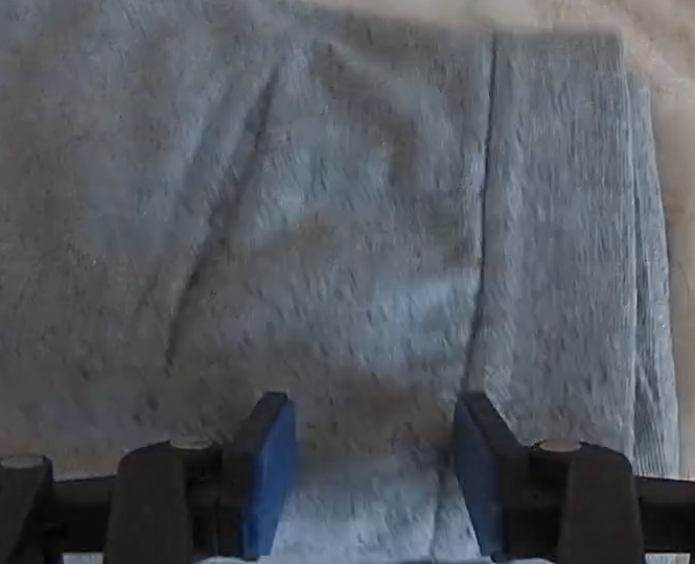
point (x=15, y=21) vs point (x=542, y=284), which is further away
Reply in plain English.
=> Probably point (x=15, y=21).
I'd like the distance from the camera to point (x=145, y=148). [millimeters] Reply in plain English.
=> The depth is 229 mm.
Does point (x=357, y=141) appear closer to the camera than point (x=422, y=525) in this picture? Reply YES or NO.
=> NO.
